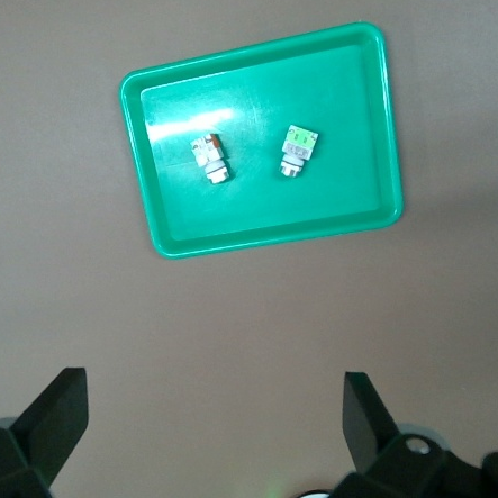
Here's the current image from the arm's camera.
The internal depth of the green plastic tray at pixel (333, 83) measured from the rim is 24 millimeters.
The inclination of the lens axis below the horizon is 74 deg.
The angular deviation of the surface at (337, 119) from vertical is 89 deg.
